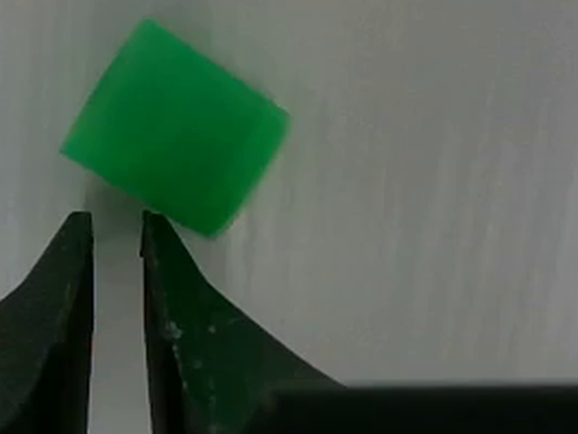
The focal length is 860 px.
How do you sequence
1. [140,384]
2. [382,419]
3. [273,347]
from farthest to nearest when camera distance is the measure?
[140,384] → [273,347] → [382,419]

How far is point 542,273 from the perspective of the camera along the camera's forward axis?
0.171 meters

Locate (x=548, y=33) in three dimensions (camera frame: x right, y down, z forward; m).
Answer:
(0.045, -0.033, 0.159)

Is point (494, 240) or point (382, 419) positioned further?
point (494, 240)

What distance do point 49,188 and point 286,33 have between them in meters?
0.050

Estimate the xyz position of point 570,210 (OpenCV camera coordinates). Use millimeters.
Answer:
(50, -2, 169)

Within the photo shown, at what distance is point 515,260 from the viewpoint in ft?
0.555

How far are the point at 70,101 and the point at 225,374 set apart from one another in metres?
0.076

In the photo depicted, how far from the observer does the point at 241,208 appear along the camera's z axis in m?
0.155

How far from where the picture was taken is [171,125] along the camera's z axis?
0.148 m

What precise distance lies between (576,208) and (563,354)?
28 mm

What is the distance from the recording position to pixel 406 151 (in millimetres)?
159

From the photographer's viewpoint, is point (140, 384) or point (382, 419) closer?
point (382, 419)

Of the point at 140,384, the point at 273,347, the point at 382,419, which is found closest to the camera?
the point at 382,419

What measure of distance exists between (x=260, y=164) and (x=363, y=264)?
0.027 m

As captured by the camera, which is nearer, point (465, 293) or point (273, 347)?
point (273, 347)

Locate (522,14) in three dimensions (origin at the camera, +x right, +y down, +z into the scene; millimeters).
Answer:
(41, -36, 157)

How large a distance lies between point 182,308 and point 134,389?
6.2cm

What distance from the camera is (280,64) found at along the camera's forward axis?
0.493 ft

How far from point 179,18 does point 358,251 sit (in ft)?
0.176

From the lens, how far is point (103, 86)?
144 millimetres

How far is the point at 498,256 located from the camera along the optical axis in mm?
168

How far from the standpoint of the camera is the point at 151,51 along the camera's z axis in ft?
0.472
